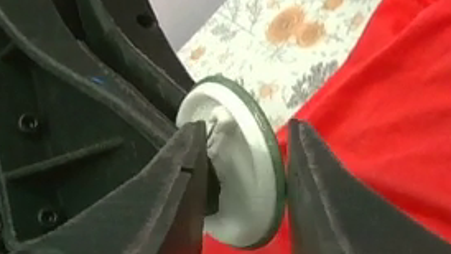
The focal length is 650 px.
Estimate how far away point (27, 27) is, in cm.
19.0
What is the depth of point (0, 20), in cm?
19.3
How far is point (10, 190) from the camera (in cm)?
19.1
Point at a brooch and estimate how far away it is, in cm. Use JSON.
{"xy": [232, 159], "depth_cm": 15.4}
